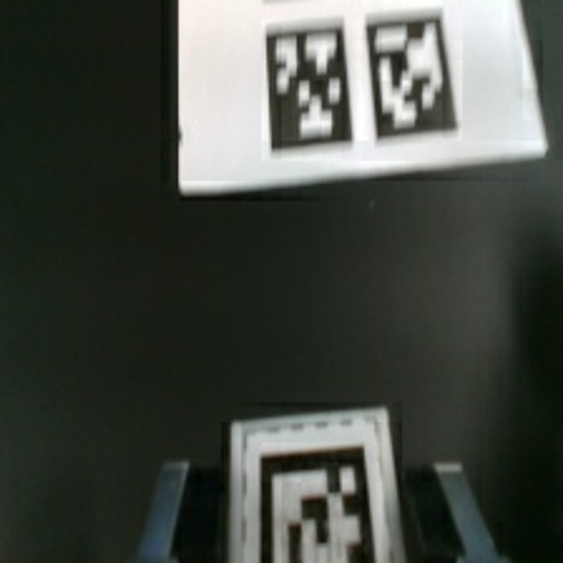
[INFO] the surface at (11, 410) vs the surface at (162, 31) closest: the surface at (11, 410)
